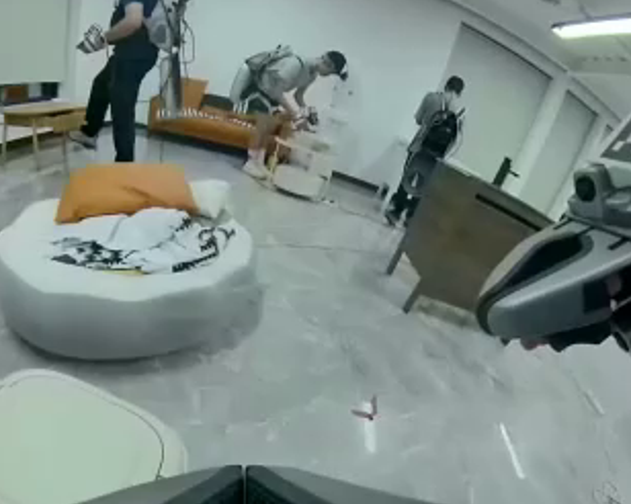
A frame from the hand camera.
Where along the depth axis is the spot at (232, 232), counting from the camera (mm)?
It's 1142 mm away.

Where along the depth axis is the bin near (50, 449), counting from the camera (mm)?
It's 207 mm away.

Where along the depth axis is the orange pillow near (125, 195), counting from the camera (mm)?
It's 1041 mm away.

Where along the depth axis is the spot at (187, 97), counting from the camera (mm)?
It's 3825 mm away.

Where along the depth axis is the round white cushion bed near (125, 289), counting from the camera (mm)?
It's 731 mm away.

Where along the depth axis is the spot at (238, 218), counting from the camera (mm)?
It's 2062 mm away.

